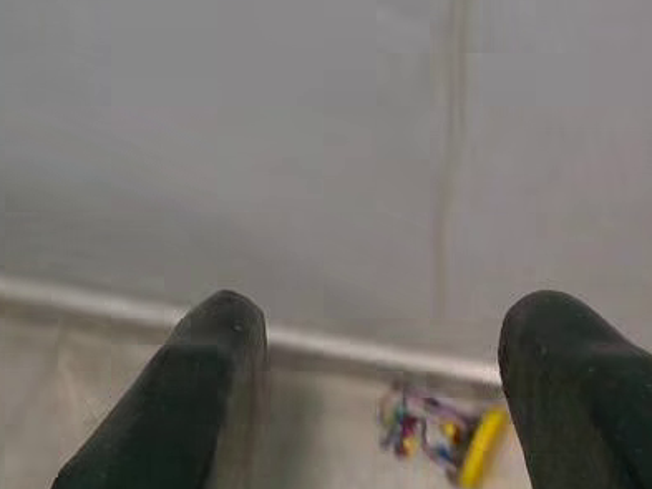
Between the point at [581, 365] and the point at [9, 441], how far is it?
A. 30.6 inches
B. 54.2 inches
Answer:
A
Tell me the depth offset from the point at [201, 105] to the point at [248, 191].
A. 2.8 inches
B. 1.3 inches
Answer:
A
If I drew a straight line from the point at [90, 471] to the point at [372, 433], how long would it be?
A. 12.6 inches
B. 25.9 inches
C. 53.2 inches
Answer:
B
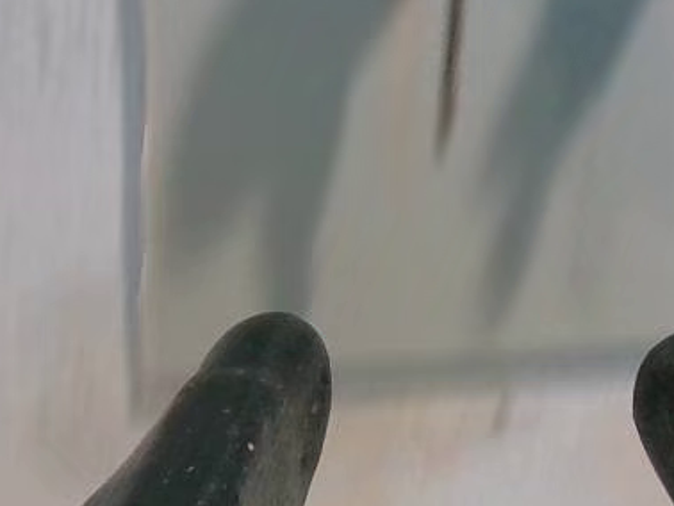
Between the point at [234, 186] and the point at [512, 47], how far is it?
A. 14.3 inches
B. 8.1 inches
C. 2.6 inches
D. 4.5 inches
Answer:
C
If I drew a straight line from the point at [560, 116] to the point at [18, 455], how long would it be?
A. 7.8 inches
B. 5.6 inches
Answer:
B
